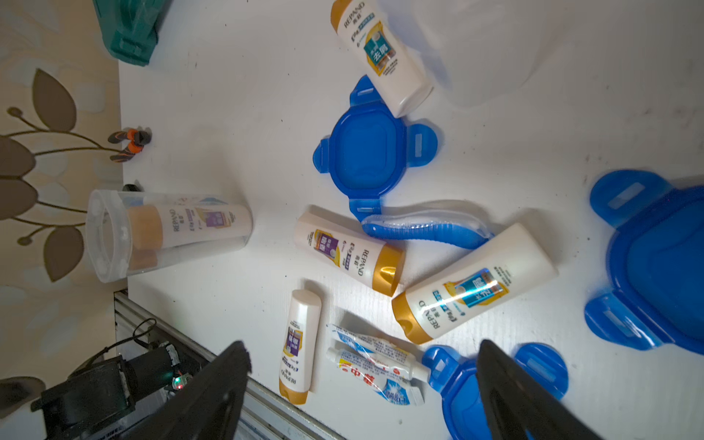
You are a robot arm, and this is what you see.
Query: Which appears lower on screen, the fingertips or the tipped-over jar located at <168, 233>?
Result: In the picture, the fingertips appear lower than the tipped-over jar located at <168, 233>.
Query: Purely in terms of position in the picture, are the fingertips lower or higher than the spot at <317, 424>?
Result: In the picture, the fingertips appear higher than the spot at <317, 424>.
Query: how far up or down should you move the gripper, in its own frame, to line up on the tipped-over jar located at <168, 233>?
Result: The gripper should go 4.0cm down.
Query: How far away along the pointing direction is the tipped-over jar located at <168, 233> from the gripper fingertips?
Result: 15.2cm more.
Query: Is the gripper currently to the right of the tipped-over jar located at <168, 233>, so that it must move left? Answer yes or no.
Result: yes
